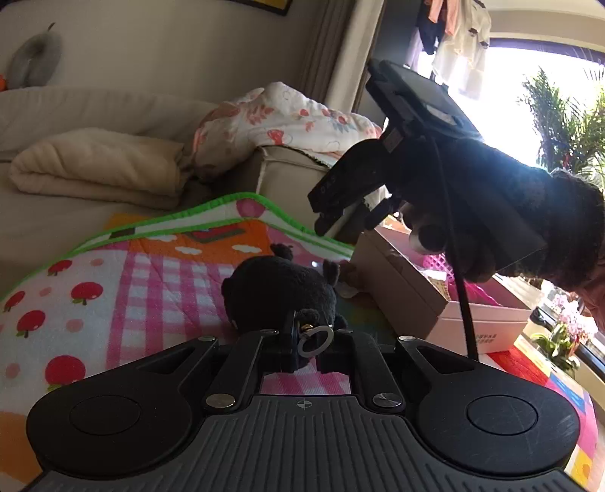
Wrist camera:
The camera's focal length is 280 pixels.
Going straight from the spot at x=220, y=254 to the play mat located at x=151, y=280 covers 106 millimetres.
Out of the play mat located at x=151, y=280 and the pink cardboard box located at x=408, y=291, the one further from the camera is the pink cardboard box.
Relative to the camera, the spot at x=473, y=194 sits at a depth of 156 millimetres.
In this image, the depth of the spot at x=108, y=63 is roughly 753 millimetres.
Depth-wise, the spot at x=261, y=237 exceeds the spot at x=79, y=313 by 244 millimetres.
